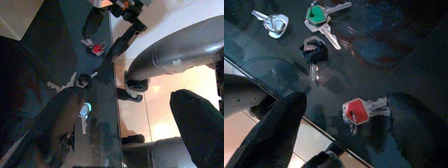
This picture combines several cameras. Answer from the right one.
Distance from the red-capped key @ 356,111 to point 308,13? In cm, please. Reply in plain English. The distance is about 11.4 cm.
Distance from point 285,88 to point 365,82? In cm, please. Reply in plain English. The distance is about 8.2 cm.
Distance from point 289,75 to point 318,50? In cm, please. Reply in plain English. The distance is about 4.1 cm.
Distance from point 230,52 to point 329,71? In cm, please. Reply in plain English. The distance is about 11.9 cm.
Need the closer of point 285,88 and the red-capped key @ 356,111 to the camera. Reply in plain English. The red-capped key @ 356,111 sits closer.
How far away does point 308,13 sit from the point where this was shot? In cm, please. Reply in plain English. About 15.2 cm.
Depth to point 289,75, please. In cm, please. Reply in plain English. 14.9 cm or so.
